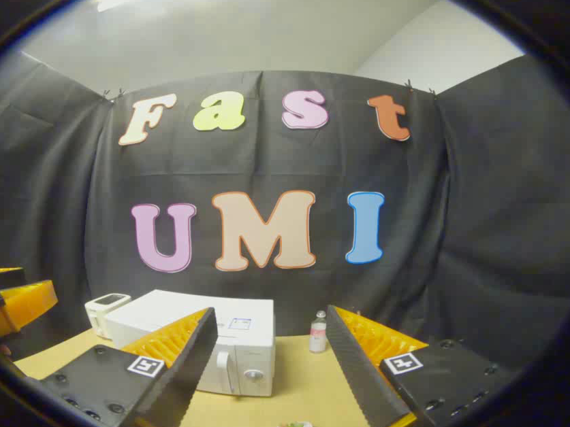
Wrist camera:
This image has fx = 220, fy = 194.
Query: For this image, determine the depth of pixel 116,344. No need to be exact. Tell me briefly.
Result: The range from the camera to pixel 116,344 is 320 millimetres.
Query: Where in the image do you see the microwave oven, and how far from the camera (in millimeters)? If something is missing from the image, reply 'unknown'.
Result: 221,346, 349 millimetres
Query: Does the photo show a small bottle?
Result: yes
